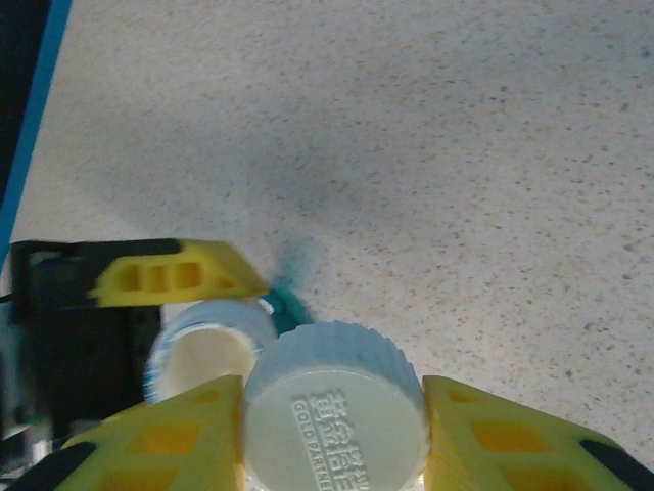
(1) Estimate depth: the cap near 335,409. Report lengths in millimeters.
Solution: 76 millimeters
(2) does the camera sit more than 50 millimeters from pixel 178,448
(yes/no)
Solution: yes
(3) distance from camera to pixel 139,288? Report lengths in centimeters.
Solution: 16 centimeters
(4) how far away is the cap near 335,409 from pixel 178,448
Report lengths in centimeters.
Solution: 3 centimeters
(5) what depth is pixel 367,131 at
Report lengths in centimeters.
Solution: 32 centimeters
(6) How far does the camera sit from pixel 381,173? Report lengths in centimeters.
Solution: 32 centimeters
